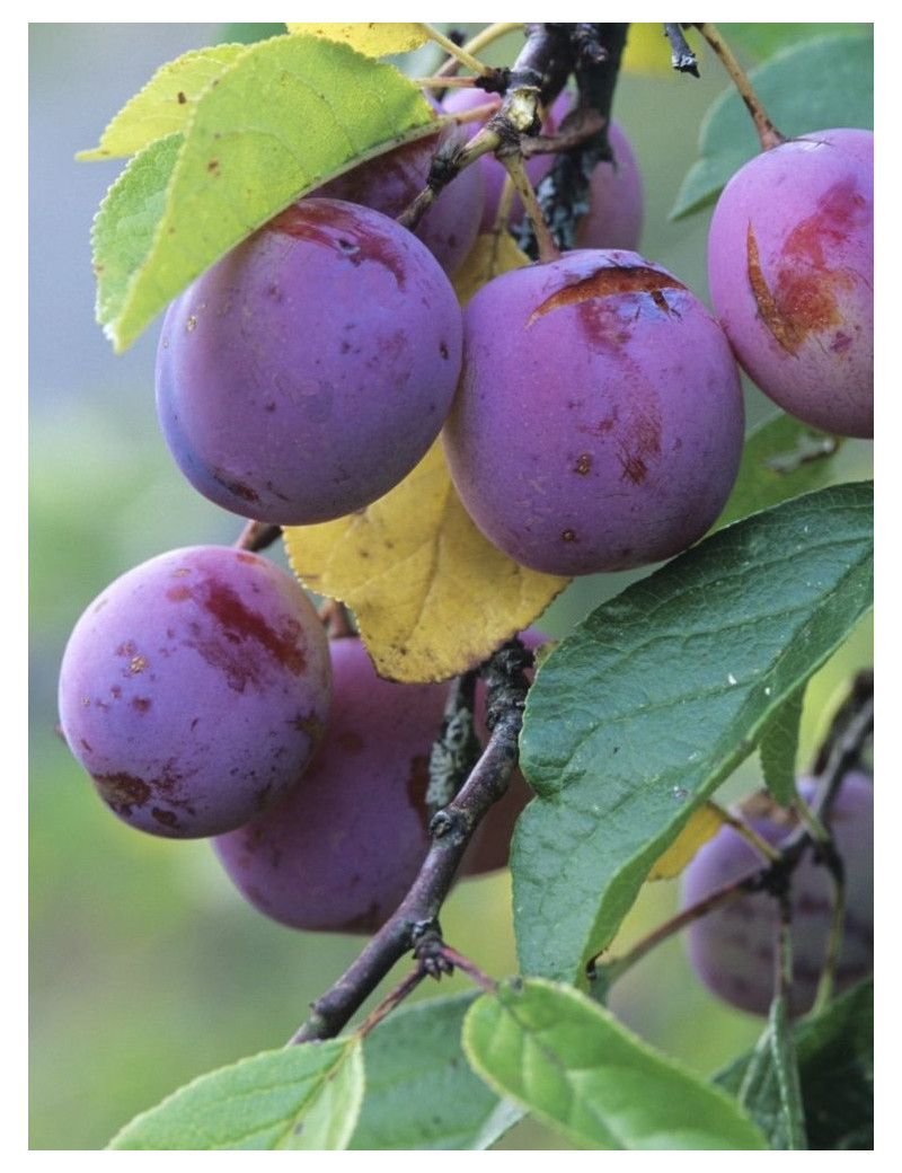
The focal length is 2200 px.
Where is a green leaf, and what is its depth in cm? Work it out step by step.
Location: (670, 707)
Edge pixels: (519, 954), (839, 486)
Size in pixels = √((839 - 519)² + (954 - 486)²) = 567 px
True size ≈ 7.8 cm
Depth = focal length × true size / size in pixels = 2200 × 7.8 / 567 = 30.3 cm
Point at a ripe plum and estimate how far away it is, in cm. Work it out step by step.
Location: (310, 363)
Edge pixels: (211, 500), (406, 230)
Size in pixels = √((406 - 211)² + (500 - 230)²) = 333 px
True size ≈ 4.4 cm
Depth = focal length × true size / size in pixels = 2200 × 4.4 / 333 = 29.1 cm
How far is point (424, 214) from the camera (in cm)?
31.5
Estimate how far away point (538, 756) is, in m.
0.30
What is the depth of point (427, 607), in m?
0.34
